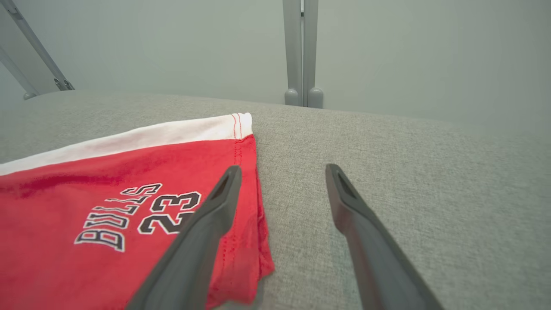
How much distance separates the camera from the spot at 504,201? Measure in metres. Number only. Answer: 0.141
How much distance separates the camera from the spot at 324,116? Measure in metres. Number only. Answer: 0.252
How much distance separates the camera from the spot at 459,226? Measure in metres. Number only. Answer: 0.130
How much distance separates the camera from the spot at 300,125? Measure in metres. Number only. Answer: 0.234
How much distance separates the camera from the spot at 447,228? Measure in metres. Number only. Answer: 0.129
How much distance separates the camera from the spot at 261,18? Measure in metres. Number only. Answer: 0.483
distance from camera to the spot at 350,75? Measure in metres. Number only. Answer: 0.514
